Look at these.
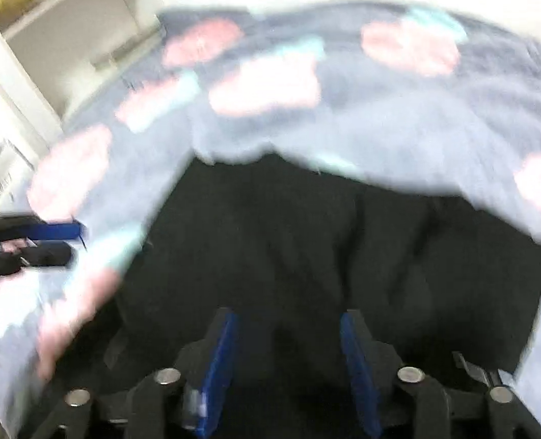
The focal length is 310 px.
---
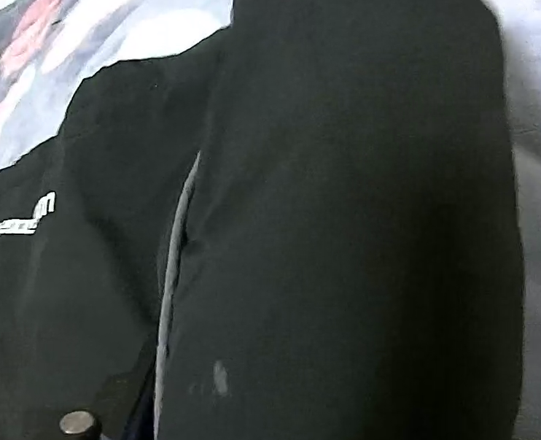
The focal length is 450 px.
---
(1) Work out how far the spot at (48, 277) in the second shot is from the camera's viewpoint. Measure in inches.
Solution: Around 6.1 in.
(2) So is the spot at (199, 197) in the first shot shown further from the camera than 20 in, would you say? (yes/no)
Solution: No.
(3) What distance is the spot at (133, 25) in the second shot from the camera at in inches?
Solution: It's about 19.2 in away.
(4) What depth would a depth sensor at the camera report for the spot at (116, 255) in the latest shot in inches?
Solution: About 5.7 in from the camera.
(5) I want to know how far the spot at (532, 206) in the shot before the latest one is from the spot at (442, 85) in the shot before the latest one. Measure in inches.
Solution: Approximately 11.1 in.
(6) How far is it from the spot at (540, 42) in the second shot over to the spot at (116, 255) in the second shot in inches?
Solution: I get 7.6 in.
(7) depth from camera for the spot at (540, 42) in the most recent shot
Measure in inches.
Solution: It's 6.2 in away.
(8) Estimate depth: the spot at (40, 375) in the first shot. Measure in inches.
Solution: 12.8 in.
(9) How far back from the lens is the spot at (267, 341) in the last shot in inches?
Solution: I'd say 2.6 in.
